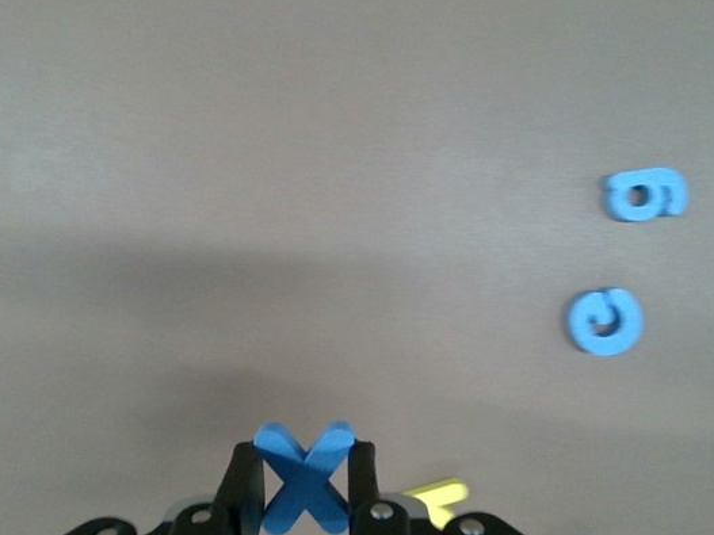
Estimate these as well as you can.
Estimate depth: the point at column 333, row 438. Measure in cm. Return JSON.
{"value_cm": 14.8}
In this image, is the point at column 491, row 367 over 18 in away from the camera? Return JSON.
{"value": false}
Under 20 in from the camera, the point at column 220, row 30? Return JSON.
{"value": true}
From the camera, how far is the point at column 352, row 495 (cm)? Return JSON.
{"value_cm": 12.6}
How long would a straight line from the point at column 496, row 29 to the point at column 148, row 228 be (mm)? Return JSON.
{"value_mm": 192}
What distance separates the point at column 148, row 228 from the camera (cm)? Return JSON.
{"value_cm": 25.5}
